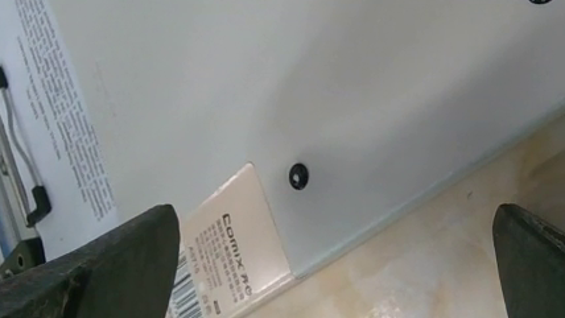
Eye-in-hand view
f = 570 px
Query: Is the folder @ [321, 12] beyond where the jaws end up after a 9 centimeters advance along their pointing direction? Answer yes or no.
Result: No
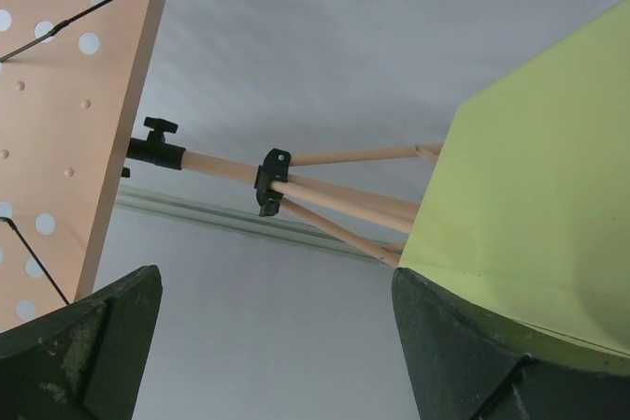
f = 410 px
Query: Is the box @ [552, 187] beyond where the jaws end up after a 2 centimeters advance along their pointing direction? Answer yes or no.
Result: Yes
